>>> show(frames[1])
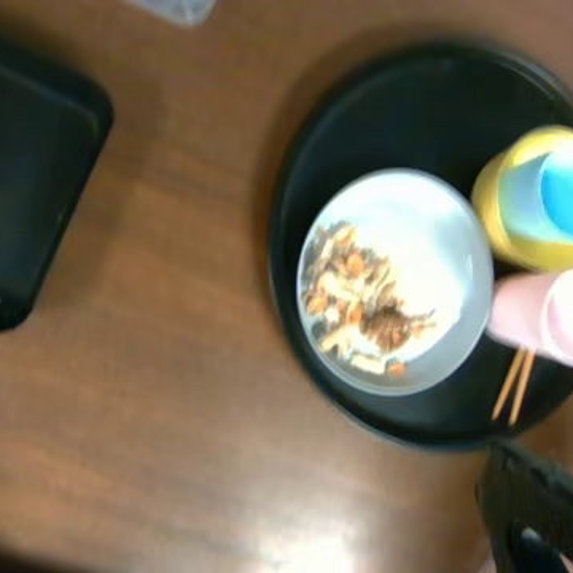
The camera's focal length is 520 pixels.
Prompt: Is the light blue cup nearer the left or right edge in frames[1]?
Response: right

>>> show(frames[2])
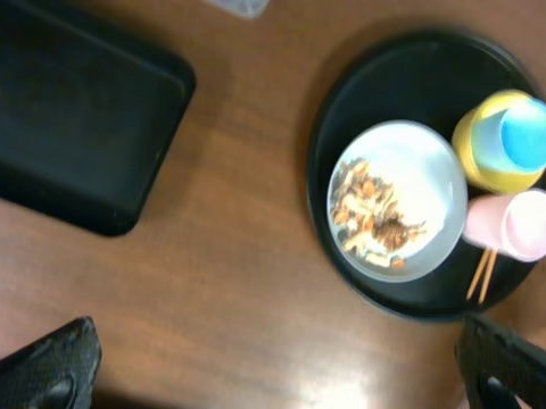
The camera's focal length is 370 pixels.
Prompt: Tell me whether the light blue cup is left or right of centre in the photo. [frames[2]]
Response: right

